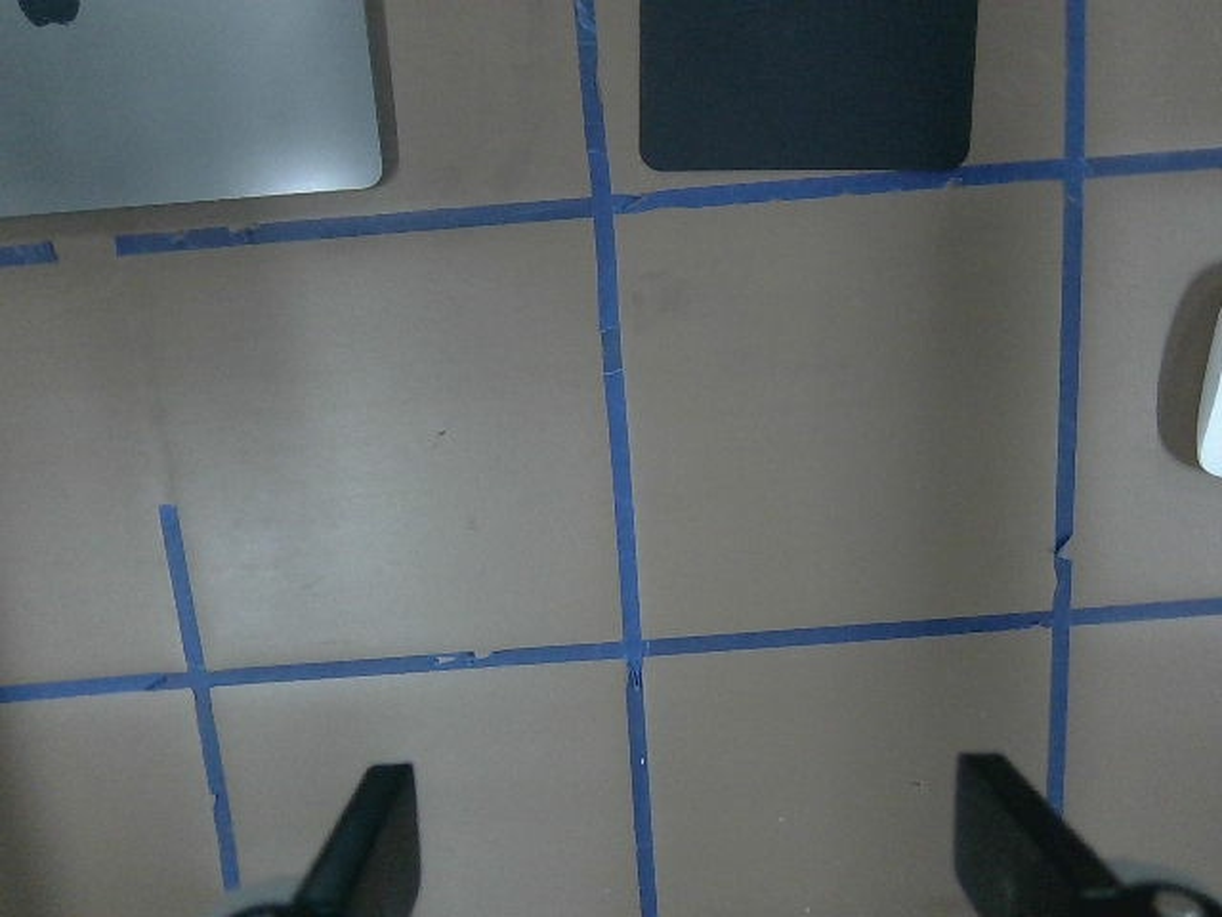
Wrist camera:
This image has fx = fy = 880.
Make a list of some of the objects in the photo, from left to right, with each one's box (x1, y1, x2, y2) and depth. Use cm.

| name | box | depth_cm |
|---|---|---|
| silver laptop | [0, 0, 382, 216] | 43.2 |
| blue tape | [0, 241, 57, 267] | 45.2 |
| blue tape | [0, 672, 191, 703] | 49.9 |
| blue tape | [115, 199, 592, 256] | 45.0 |
| blue tape | [573, 0, 657, 917] | 49.0 |
| blue tape | [615, 160, 1064, 214] | 44.8 |
| black mouse pad | [640, 0, 978, 170] | 43.8 |
| blue tape | [1046, 0, 1086, 812] | 49.6 |
| blue tape | [1073, 598, 1222, 627] | 49.4 |
| blue tape | [1086, 147, 1222, 178] | 44.7 |

